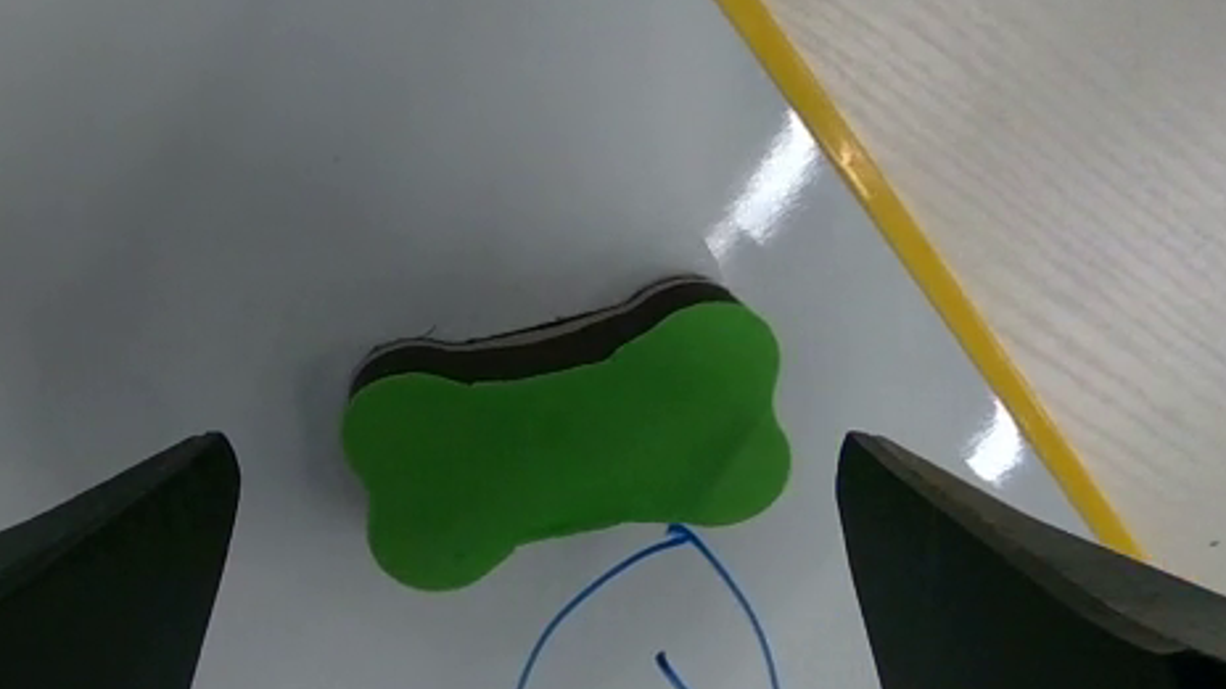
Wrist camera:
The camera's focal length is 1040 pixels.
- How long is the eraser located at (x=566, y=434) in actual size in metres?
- ~0.071 m.
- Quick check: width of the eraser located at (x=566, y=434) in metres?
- ~0.036 m.
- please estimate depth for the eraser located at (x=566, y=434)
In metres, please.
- ~0.174 m.
